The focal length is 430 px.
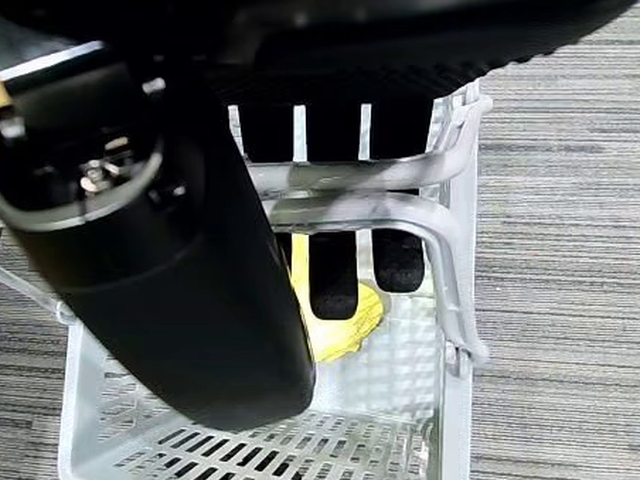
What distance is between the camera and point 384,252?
0.452 feet

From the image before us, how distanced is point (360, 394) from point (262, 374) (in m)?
0.397

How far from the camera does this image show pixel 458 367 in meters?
0.188

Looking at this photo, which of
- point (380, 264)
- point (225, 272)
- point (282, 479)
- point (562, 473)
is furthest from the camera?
point (562, 473)

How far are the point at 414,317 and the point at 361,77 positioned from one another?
0.420m

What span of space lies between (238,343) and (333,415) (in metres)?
0.400

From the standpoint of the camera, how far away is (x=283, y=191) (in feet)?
0.345

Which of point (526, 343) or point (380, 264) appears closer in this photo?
point (380, 264)

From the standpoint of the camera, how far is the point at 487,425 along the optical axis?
554mm

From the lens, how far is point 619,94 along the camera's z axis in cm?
71.6

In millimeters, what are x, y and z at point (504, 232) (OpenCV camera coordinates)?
(271, -11, 643)

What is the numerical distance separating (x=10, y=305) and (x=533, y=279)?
0.790m

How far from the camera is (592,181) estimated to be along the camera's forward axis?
2.180 ft

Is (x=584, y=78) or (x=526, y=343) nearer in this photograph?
(x=526, y=343)

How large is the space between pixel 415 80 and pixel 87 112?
50 mm

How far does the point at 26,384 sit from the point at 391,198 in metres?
0.712

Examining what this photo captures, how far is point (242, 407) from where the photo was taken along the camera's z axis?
0.087 metres

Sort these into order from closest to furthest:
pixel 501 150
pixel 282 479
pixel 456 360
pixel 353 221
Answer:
pixel 353 221 → pixel 456 360 → pixel 282 479 → pixel 501 150

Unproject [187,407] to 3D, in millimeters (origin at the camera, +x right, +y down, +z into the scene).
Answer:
(-26, 32, 82)

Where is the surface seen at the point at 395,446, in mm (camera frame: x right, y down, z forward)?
(67, 184, 385)

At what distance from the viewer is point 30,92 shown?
51mm

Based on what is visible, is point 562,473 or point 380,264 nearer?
point 380,264

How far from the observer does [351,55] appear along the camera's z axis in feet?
0.177
